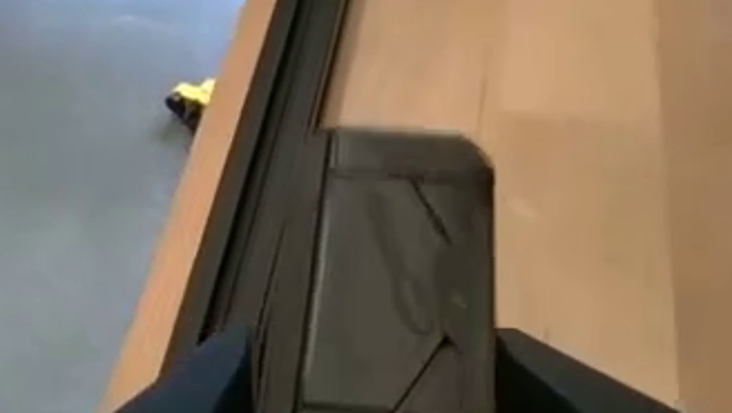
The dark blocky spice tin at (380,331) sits ten centimetres from the camera.
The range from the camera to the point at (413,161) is eleven centimetres.
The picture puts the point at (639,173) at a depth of twenty-one centimetres.
